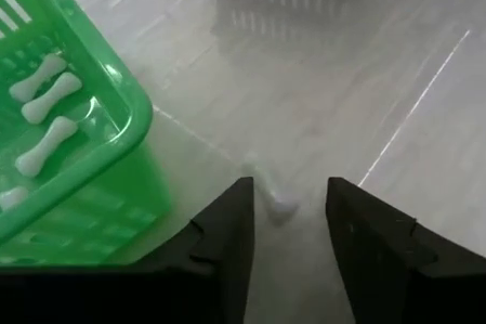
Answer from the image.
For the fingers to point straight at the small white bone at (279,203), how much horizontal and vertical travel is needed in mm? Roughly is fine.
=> left: 4, down: 4
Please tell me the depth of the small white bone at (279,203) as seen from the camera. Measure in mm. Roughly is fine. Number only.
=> 112
